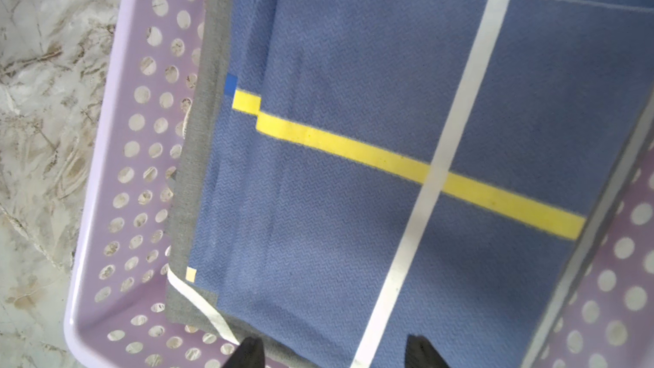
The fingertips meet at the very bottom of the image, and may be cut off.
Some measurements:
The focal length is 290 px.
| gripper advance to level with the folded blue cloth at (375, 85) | 0.072 m |
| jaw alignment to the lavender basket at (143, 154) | left 0.114 m; up 0.028 m |
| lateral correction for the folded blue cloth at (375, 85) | right |
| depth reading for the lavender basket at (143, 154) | 0.169 m |
